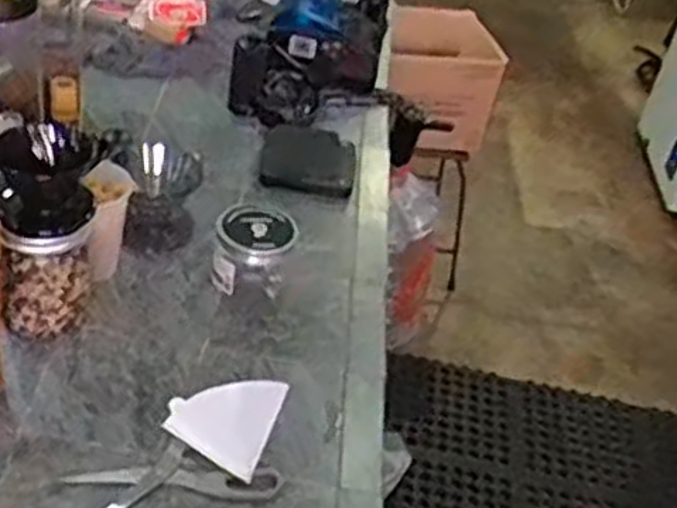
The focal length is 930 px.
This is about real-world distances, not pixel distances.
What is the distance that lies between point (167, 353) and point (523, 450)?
156.0cm

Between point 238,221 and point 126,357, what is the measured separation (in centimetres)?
20.0

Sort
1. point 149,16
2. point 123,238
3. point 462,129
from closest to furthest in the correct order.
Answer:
1. point 123,238
2. point 149,16
3. point 462,129

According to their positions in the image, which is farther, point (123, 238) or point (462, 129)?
point (462, 129)

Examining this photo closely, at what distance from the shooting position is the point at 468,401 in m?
2.40

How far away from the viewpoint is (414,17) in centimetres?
267.1

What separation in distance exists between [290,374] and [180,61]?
68.9cm

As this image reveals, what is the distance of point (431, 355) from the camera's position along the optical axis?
105.13 inches

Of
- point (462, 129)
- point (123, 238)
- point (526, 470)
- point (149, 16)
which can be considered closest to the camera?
point (123, 238)

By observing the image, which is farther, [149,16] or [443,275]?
[443,275]

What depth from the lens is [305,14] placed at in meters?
1.47

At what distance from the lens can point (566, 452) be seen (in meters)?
2.35

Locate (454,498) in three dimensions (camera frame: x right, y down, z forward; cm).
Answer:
(26.1, 56.3, 217.9)

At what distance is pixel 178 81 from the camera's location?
143.4 cm

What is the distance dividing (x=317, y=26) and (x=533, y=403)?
135.7 cm

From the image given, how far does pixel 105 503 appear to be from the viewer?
800 mm

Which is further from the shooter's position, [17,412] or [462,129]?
[462,129]

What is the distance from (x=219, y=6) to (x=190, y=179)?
545 mm

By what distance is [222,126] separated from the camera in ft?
4.22

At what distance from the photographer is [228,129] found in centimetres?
128.7

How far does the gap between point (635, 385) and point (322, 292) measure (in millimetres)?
1815

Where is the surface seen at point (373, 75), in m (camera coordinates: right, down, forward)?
(0.053, -0.285, 1.488)

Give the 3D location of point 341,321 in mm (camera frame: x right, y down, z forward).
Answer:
(1, 76, 1047)
